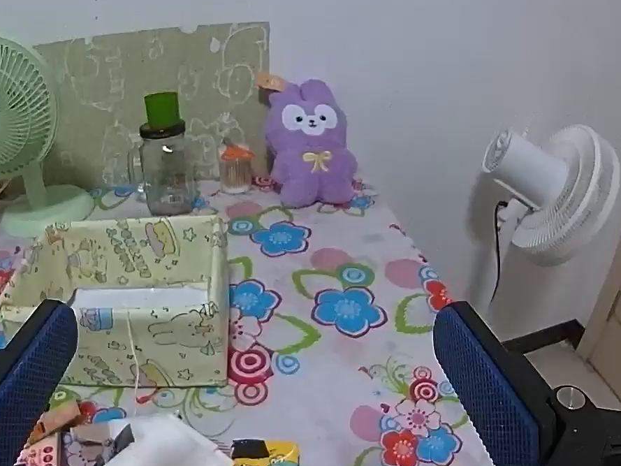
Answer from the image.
If you measured from the camera, would the pale yellow fabric box or the white floor fan at <562, 184> be closer?

The pale yellow fabric box.

How wide does the purple plush rabbit measure (centimetres)?

12.0 cm.

For this image, determine the depth of the purple plush rabbit. Answer in centimetres.

67.4 cm.

Estimate the real-world distance between the white floor fan at <562, 184> and the pale yellow fabric box at <178, 341>. Answer in centimetres.

71.4 cm.

